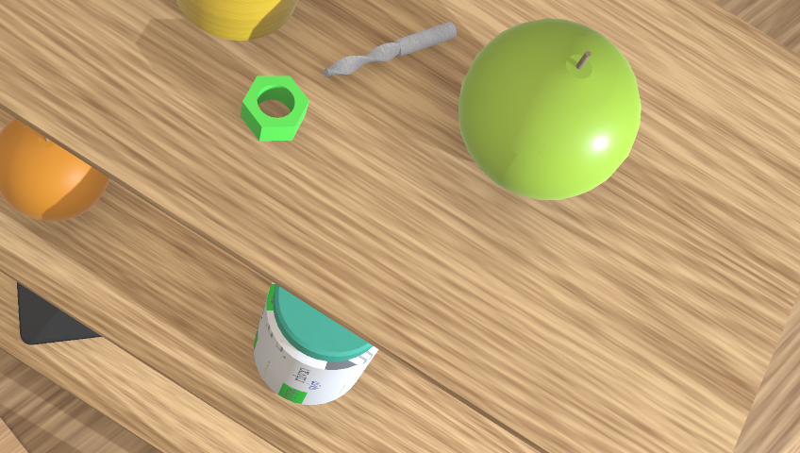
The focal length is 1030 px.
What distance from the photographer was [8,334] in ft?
3.096

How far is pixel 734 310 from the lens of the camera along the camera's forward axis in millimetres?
482

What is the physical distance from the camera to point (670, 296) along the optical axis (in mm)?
478

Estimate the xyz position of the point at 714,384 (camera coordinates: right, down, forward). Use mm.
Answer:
(141, 71, 465)

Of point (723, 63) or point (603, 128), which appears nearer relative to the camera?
point (603, 128)

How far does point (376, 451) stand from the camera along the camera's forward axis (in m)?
0.698

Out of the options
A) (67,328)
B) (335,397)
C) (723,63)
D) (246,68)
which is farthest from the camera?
(67,328)

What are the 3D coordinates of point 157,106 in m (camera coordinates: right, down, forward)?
(-0.108, -0.053, 0.460)

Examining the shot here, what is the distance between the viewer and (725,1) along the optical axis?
1.292 metres

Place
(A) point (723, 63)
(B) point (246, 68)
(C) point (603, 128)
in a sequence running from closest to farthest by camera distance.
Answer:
(C) point (603, 128) → (B) point (246, 68) → (A) point (723, 63)

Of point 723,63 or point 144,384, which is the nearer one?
point 723,63

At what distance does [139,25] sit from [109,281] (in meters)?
0.275

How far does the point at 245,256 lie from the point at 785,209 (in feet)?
0.872

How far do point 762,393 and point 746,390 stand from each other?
671 mm

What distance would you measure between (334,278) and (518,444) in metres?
0.323

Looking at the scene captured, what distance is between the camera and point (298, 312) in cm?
60.1

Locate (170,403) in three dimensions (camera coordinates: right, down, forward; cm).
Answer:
(-21.1, 16.3, 95.1)

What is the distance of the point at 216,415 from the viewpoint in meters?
0.955

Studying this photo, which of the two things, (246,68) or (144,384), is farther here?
(144,384)

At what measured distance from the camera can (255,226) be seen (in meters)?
0.448

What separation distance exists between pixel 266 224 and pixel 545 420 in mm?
147

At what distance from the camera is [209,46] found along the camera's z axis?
1.565ft

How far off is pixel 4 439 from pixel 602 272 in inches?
53.39
